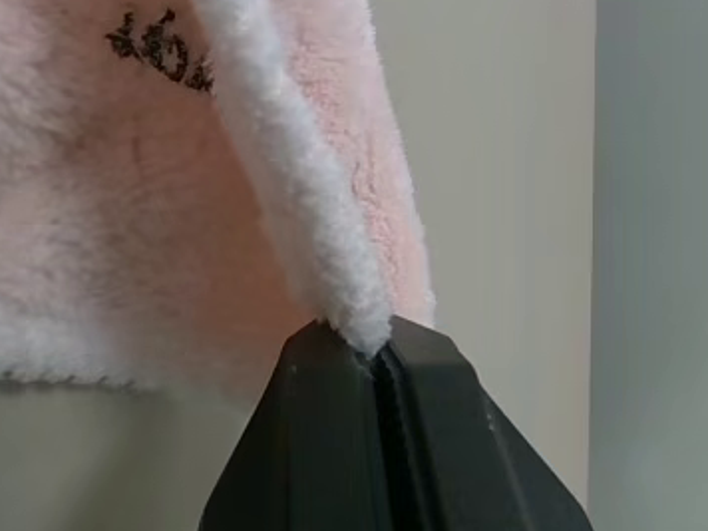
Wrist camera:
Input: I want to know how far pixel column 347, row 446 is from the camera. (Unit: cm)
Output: I'd say 6.7 cm.
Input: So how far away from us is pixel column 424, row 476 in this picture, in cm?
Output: It's roughly 6.6 cm from the lens.
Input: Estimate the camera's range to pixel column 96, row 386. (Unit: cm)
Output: Around 10.3 cm.
